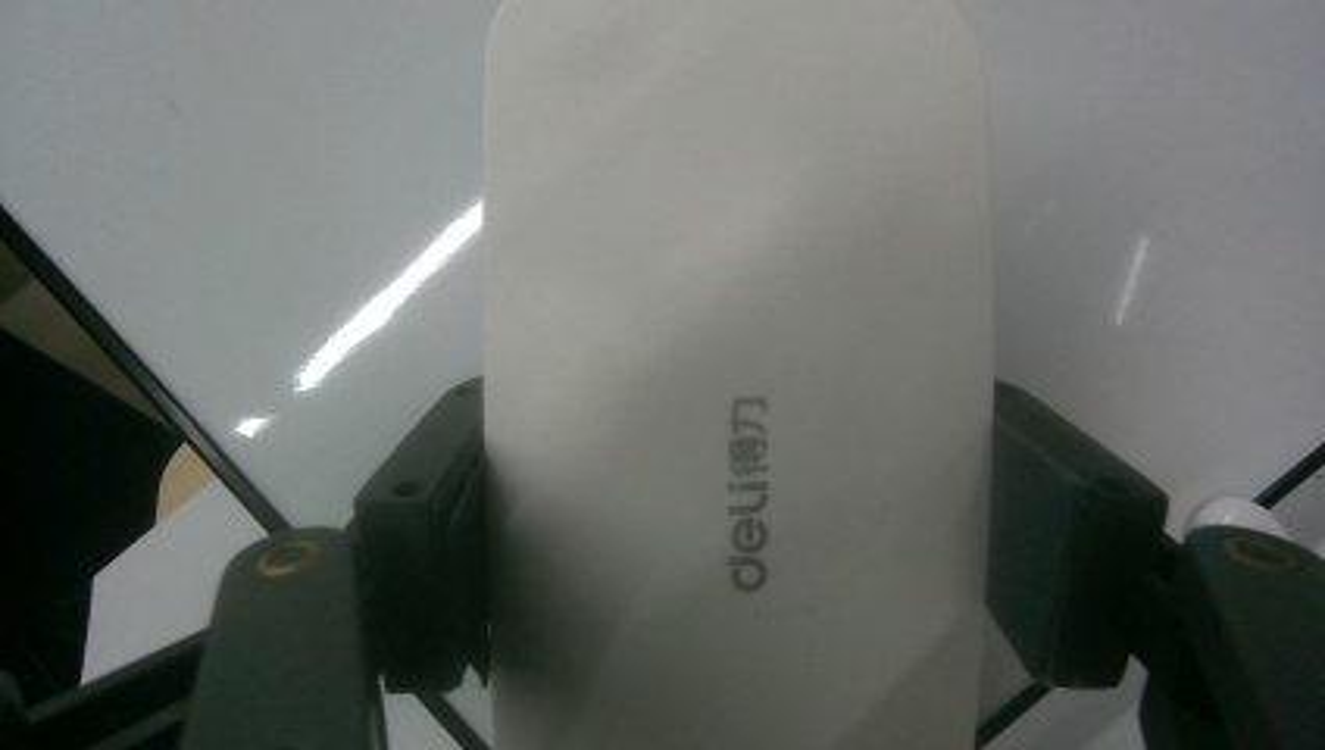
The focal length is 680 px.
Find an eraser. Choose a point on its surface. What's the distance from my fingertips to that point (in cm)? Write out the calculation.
Where the fingertips would meet: pixel (724, 414), depth ≈ 11.2 cm
Eraser: pixel (735, 360), depth ≈ 7.9 cm
Ahead = object depth − fingertip depth = 7.9 − 11.2 = -3.3 cm
Right of the fingertips ≈ -0.2 cm
Down from the fingertips ≈ -0.8 cm
Straight-line distance = √(ahead² + right² + down²) = √((-3.3)² + (-0.2)² + (-0.8)²) = 3.4 cm
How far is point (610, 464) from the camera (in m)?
0.079
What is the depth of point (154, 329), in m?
0.099
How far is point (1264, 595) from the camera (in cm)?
5.6
